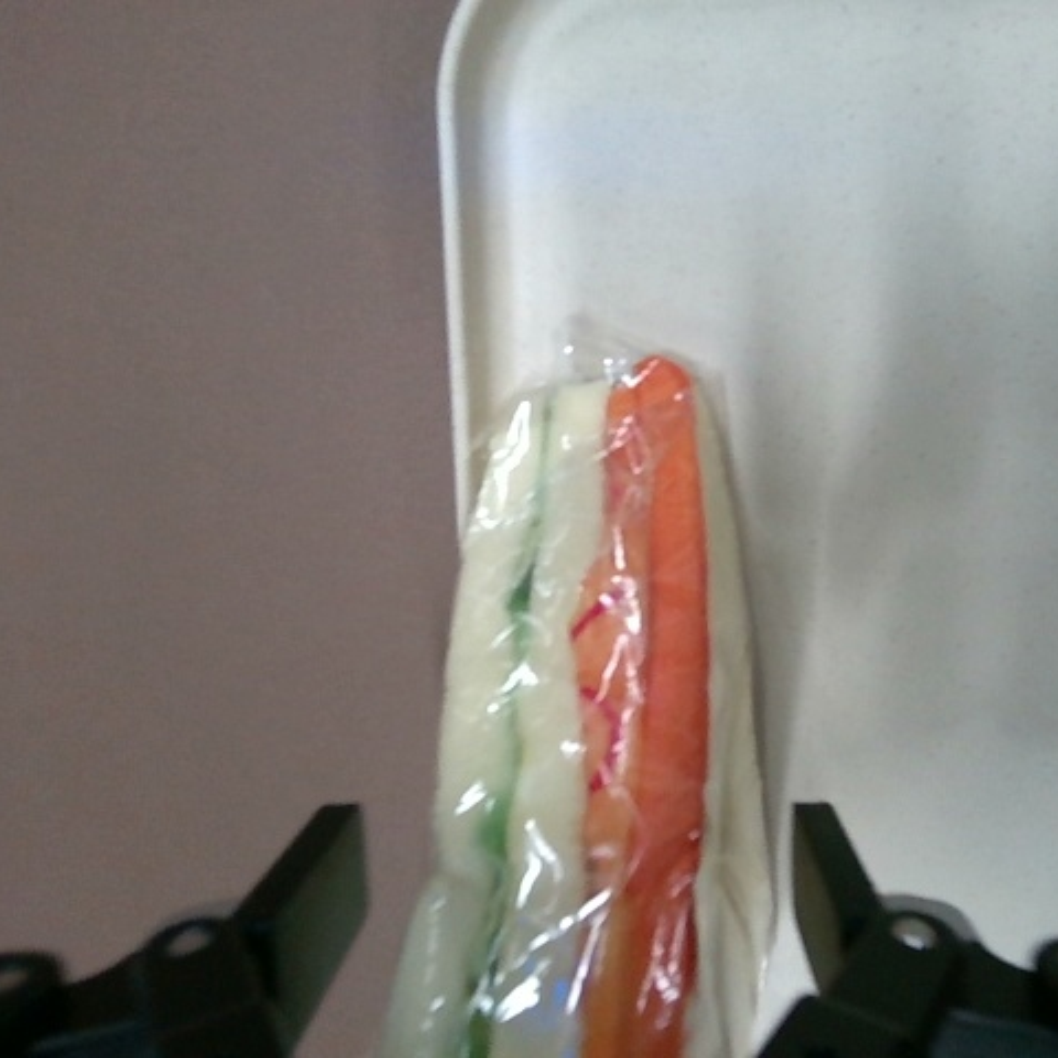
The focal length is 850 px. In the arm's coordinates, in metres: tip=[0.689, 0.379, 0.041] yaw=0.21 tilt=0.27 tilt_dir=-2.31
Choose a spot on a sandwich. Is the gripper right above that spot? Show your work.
Sandwich: at (596, 728)
Spot straight below the gripper: (584, 821)
Gap right in the image ≈ 0.005 m
Gap up in the image ≈ 0.022 m
Image right, in the arm's axes = (cos(yaw), sin(yaw)) = (cos(0.21), sin(0.21)) = (0.978, 0.208)
Image up, in the arm's axes = (-sin(yaw), cos(yaw)) = (-0.208, 0.978)
Move = gap right · image right + gap up · image up = 0.005 · (0.978, 0.208) + 0.022 · (-0.208, 0.978) = (0.000, 0.023) m
New position = tip + move = (0.689, 0.379) + (0.000, 0.023) = (0.689, 0.402) m
Length of the move = √(0.000² + 0.023²) = 0.023 m
Lined up (within 0.02 m)? 0.023 ≥ 0.02, so no
